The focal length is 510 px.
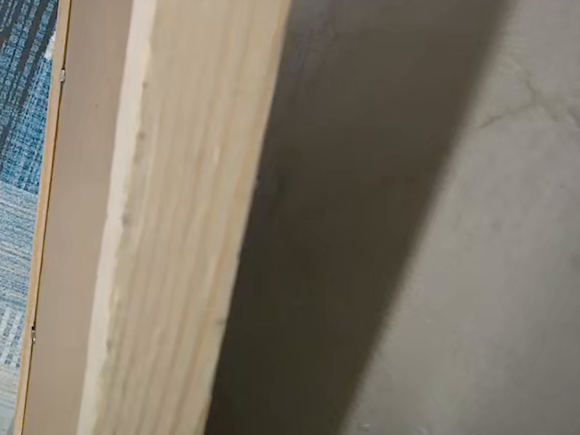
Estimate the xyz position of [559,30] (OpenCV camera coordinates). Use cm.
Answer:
(6.6, -4.6, 16.0)

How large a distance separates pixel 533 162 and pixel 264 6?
0.335 feet

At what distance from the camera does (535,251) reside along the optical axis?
144mm

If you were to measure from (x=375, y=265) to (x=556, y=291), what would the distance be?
53mm

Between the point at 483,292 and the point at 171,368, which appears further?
the point at 483,292

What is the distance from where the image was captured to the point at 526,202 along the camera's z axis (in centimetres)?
15.0

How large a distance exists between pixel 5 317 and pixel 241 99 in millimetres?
586

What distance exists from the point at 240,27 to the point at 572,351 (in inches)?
3.94

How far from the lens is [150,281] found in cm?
7.6

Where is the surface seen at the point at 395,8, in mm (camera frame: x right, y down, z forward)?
(37, -76, 217)

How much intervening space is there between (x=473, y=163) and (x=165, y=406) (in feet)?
0.380

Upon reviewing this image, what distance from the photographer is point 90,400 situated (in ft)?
0.258

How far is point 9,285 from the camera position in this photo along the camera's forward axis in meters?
0.540

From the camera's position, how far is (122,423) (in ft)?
0.261

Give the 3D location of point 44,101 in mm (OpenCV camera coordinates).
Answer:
(-272, -123, 523)

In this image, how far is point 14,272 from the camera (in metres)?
0.540

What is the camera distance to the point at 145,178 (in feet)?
0.234

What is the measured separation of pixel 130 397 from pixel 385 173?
0.428 feet

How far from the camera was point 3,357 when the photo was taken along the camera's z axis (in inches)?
21.66
